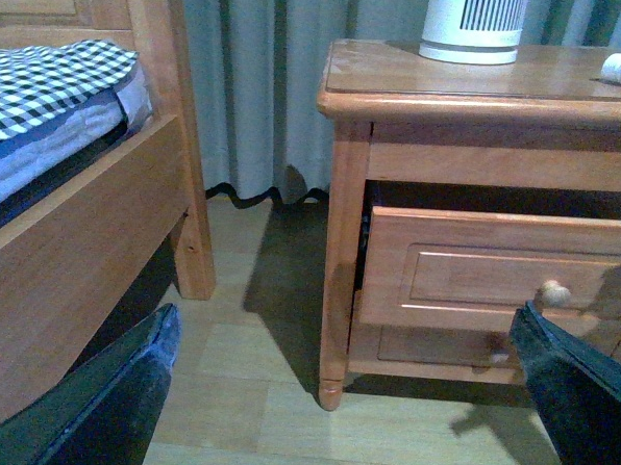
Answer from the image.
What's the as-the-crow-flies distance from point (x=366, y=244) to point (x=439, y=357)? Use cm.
20.6 cm

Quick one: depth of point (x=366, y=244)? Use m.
0.467 m

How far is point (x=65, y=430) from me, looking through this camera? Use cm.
6.2 cm

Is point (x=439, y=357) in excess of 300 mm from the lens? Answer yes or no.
yes

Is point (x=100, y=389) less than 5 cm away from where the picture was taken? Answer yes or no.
no

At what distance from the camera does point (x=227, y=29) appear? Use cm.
94.9 cm

